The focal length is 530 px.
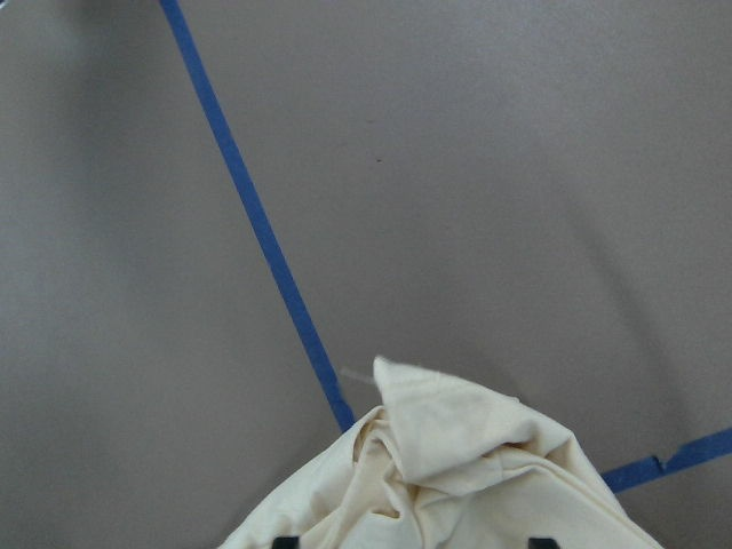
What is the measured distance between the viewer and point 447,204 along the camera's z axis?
267mm

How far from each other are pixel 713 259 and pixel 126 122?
32.3 centimetres

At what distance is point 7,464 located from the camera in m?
0.332

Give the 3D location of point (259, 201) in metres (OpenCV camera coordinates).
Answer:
(-0.060, -0.040, 0.294)

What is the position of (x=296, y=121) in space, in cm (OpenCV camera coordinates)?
(-3.9, -8.3, 29.1)

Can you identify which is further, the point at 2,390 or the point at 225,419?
the point at 2,390

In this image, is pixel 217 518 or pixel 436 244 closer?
pixel 436 244

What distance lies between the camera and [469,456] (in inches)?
8.32

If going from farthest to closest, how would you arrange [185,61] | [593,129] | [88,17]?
[88,17], [185,61], [593,129]

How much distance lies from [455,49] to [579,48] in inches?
2.33

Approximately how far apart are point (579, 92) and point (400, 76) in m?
0.089

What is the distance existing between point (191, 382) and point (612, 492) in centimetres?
22.2

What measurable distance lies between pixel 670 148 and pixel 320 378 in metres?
0.202

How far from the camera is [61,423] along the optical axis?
32.3 cm

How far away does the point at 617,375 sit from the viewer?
0.790ft

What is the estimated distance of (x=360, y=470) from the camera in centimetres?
23.7

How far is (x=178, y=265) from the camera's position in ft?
1.004

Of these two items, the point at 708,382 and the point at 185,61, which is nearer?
the point at 708,382

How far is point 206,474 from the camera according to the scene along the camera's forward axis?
11.60 inches

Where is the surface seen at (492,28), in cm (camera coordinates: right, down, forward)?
(6.3, -12.3, 26.5)

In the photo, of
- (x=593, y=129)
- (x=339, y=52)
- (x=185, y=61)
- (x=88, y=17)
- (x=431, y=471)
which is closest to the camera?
(x=431, y=471)

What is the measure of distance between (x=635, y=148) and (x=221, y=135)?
0.711ft

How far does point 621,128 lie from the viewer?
247 mm
